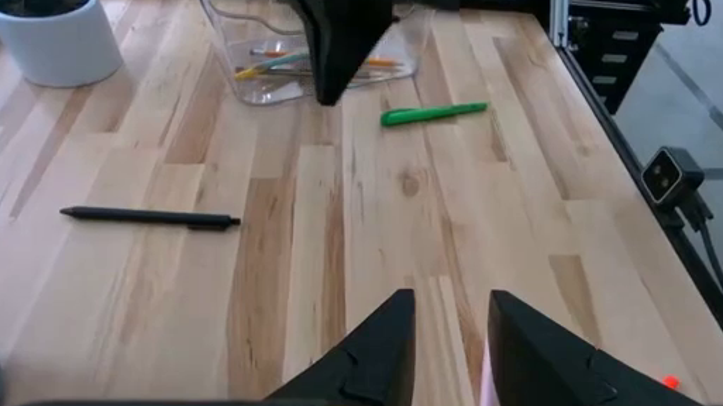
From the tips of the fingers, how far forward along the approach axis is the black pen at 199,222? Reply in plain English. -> The remaining forward travel before the fingers are even with the black pen at 199,222 is 27.4 cm.
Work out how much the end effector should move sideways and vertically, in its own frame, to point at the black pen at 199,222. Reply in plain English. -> The sideways and vertical offset from the gripper's axis to the black pen at 199,222 is 19.9 cm left and 6.9 cm down.
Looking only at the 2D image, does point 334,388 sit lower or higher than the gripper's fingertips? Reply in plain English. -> Point 334,388 is lower in the 2D image.
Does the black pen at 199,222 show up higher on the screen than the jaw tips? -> Yes.
